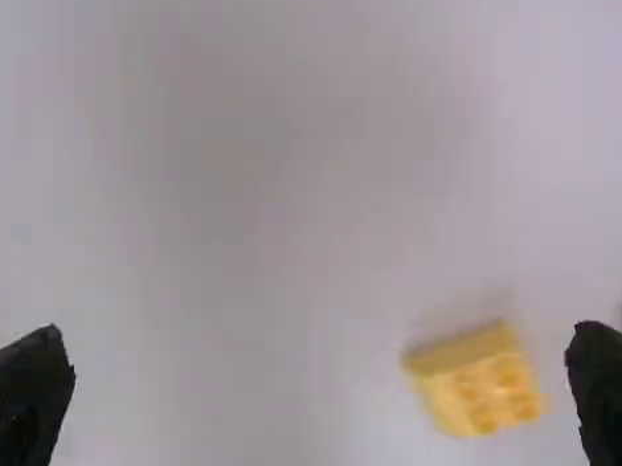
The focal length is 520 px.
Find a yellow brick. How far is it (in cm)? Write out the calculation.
Location: (475, 379)
Edges: (421, 399), (529, 364)
Span in the image = √((529 − 421)² + (399 − 364)²) = 114 px
Physical span ≈ 4.6 cm
Depth = focal length × physical span ÷ span in the image = 520 × 4.6 ÷ 114 = 21.0 cm
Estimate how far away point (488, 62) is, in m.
0.186
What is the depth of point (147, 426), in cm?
25.0
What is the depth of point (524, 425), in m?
0.223
